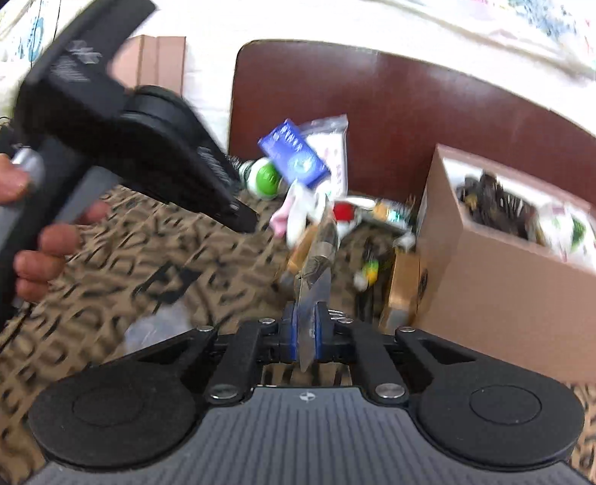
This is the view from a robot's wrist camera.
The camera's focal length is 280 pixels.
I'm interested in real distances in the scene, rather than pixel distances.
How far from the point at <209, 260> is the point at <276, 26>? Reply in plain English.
~15.2 inches
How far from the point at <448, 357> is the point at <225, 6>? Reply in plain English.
~22.4 inches
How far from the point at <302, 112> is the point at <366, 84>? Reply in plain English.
~4.3 inches
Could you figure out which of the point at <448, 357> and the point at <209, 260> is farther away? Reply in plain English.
Farther: the point at <209, 260>
